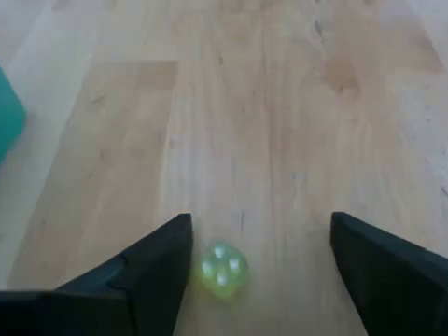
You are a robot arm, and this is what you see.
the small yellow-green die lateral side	left
